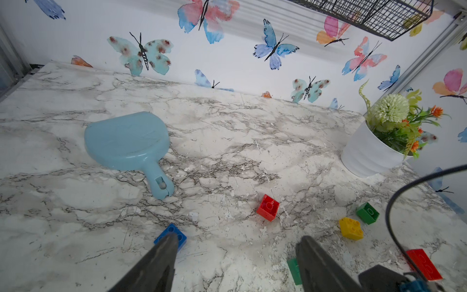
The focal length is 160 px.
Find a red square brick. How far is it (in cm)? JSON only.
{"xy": [268, 207], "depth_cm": 30.5}
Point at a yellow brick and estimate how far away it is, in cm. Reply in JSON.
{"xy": [351, 228], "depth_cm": 31.7}
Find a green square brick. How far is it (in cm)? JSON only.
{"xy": [367, 213], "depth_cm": 35.0}
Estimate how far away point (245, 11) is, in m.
0.412
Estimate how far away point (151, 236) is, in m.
0.240
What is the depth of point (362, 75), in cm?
60.5
